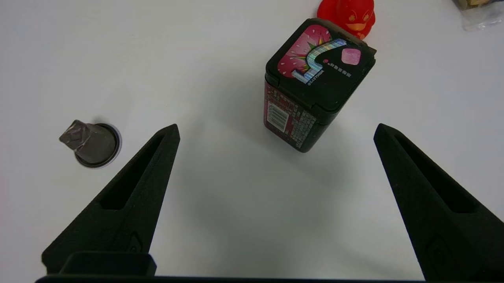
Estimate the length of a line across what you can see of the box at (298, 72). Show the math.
Physical span ≈ 4.2 cm
Opposite edges: (274, 54), (343, 105)
Apparent span = √((343 - 274)² + (105 - 54)²) = 86 px
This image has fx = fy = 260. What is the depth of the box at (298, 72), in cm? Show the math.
Distance = focal length × physical span / apparent span = 260 × 4.2 / 86 = 12.7 cm
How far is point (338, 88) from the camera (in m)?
0.12
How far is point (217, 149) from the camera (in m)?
0.20
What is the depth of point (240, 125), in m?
0.20
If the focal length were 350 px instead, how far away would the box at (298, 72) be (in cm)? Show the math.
Distance = focal length × physical span / apparent span = 350 × 4.2 / 86 = 17.1 cm
